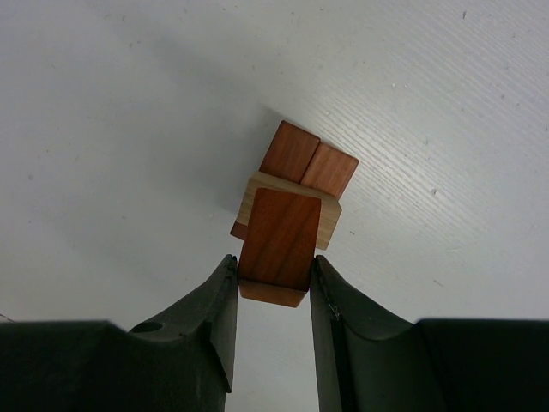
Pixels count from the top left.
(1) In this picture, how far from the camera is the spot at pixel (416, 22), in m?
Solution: approximately 0.237 metres
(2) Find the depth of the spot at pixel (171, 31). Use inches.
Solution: approximately 9.7 inches
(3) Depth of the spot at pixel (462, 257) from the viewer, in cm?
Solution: approximately 28.5 centimetres
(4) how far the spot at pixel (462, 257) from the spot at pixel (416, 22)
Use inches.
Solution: approximately 7.5 inches
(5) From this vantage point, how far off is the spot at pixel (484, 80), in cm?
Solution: approximately 24.5 centimetres
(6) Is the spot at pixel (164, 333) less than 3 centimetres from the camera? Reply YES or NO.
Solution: NO
